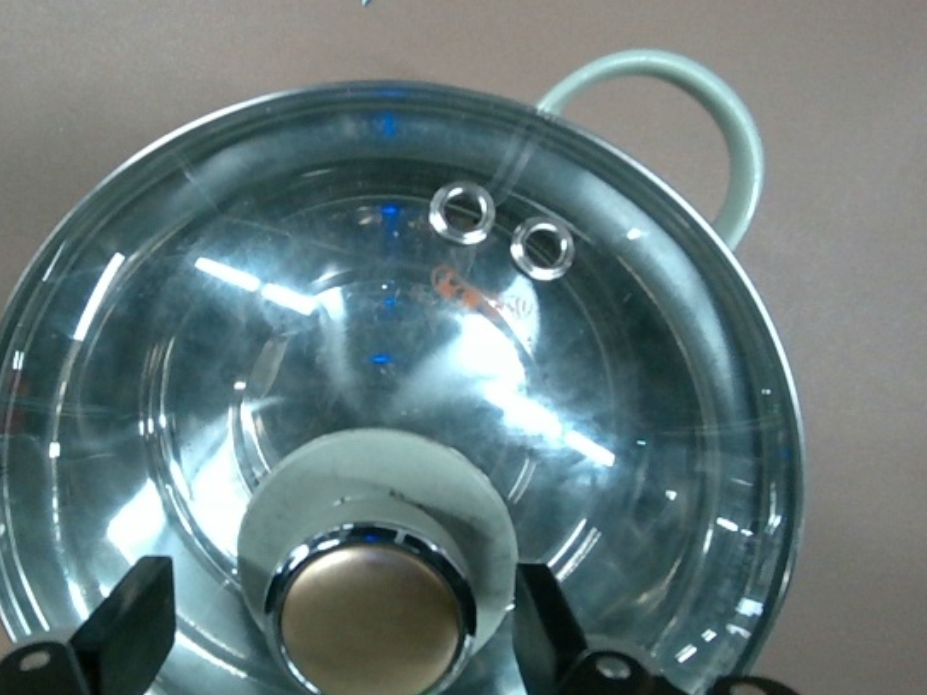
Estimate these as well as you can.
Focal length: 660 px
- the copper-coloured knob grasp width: 1.4 in
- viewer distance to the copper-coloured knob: 5.2 in
